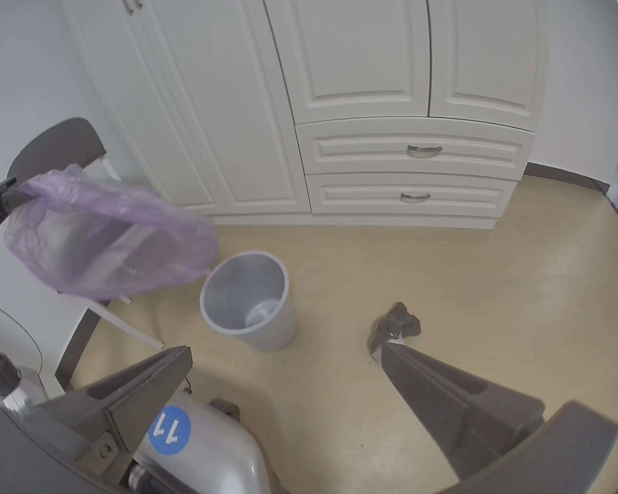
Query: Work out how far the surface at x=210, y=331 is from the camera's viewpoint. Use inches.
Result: Approximately 25.5 inches
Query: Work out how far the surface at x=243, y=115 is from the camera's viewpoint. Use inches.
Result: Approximately 22.7 inches
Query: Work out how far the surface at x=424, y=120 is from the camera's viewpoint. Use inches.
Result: Approximately 19.9 inches
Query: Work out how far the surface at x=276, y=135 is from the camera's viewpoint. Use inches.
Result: Approximately 24.5 inches
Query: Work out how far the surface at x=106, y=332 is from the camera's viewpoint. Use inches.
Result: Approximately 25.8 inches
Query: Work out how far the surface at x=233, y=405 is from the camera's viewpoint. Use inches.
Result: Approximately 16.4 inches
